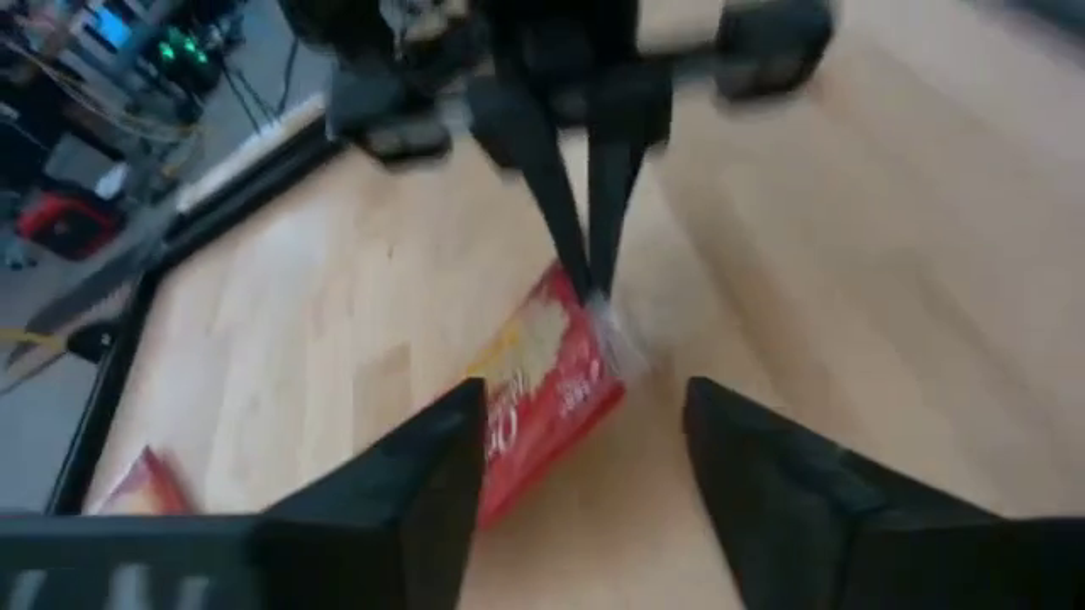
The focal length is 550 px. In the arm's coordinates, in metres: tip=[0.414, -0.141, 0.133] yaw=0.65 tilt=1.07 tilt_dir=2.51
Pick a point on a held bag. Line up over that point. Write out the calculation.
Held bag: pixel (543, 399)
Spot straight below the gripper: (746, 556)
Gap right in the image ≈ -0.047 m
Gap up in the image ≈ 0.044 m
Image right, in the arm's axes = (cos(yaw), sin(yaw)) = (cos(0.65), sin(0.65)) = (0.796, 0.605)
Image up, in the arm's axes = (-sin(yaw), cos(yaw)) = (-0.605, 0.796)
Move = gap right · image right + gap up · image up = -0.047 · (0.796, 0.605) + 0.044 · (-0.605, 0.796) = (-0.064, 0.007) m
Target = tip + move = (0.414, -0.141) + (-0.064, 0.007) = (0.350, -0.134) m
Length of the move = √((-0.064)² + 0.007²) = 0.064 m
Lined up already (within 0.02 m)? 0.064 ≥ 0.02, so no
